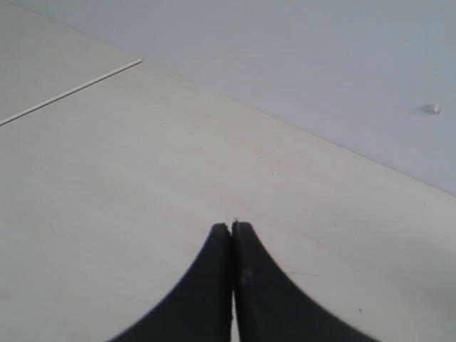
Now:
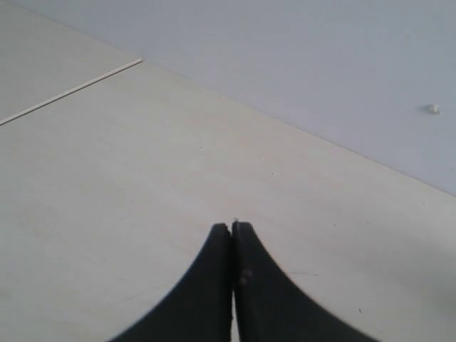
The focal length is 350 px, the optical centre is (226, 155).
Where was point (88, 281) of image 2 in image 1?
[89, 282]
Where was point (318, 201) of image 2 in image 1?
[319, 202]
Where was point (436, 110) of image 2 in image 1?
[436, 109]
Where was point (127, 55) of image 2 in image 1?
[127, 55]
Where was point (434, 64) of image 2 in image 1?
[435, 65]
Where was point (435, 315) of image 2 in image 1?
[435, 316]
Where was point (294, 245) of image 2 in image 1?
[294, 246]
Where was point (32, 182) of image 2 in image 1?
[33, 183]
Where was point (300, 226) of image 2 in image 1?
[300, 226]
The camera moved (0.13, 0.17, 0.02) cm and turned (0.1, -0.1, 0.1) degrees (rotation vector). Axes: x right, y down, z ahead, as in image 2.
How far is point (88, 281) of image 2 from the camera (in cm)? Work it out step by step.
In image 1: (89, 282)
Lens distortion: small
Without the rotation = (89, 282) rotated by (-0.1, 0.1, -0.1) degrees = (90, 283)
Parallax in x = 90 - 88 = 2 px, too small to triangulate
Depth ≈ 29.3 cm
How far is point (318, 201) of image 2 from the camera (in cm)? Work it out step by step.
In image 1: (319, 202)
Lens distortion: small
Without the rotation = (319, 202) rotated by (-0.1, 0.1, -0.1) degrees = (320, 202)
Parallax in x = 320 - 318 = 2 px, too small to triangulate
Depth ≈ 48.8 cm
